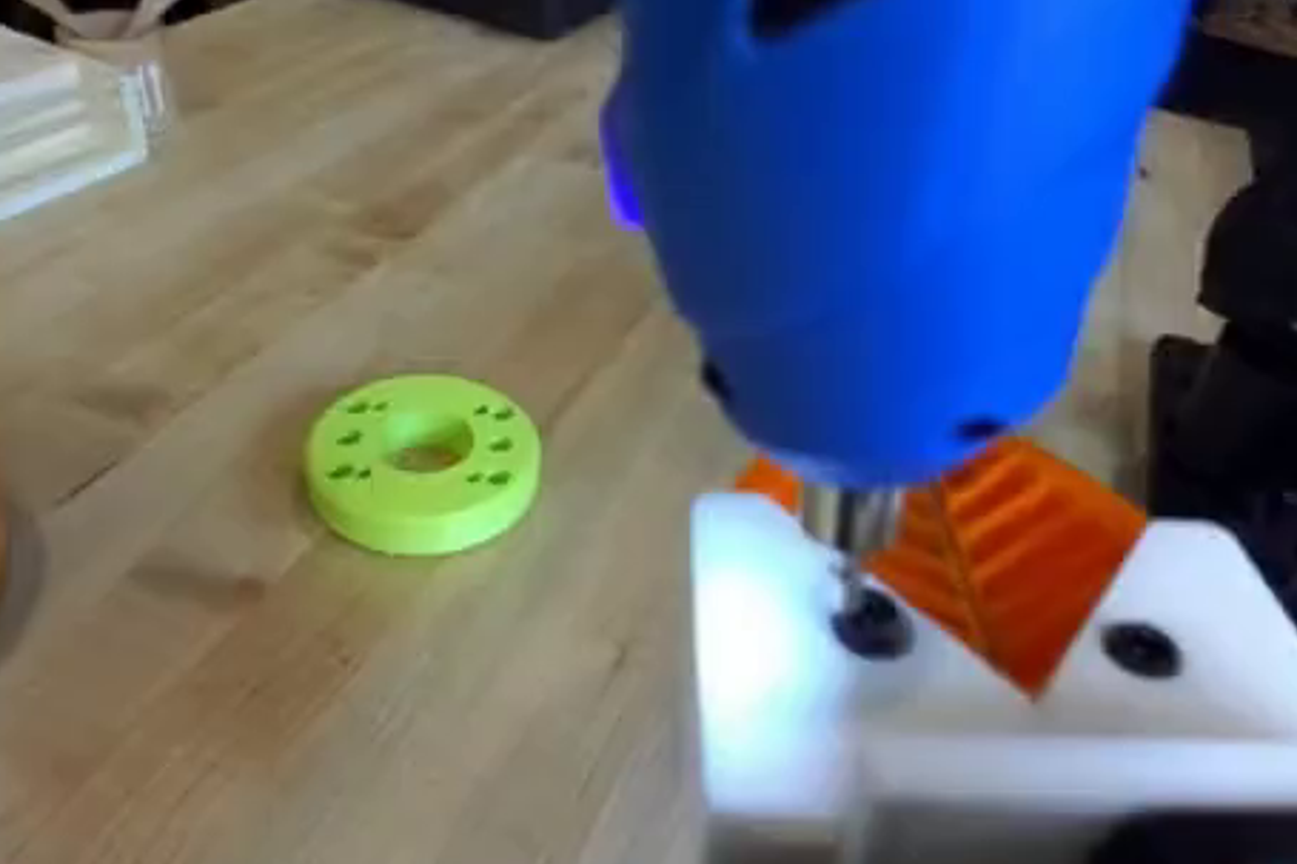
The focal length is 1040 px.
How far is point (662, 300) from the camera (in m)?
0.547
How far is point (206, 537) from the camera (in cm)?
37.9
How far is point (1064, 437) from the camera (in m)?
0.490
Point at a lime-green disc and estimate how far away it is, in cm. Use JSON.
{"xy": [426, 449], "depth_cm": 41.8}
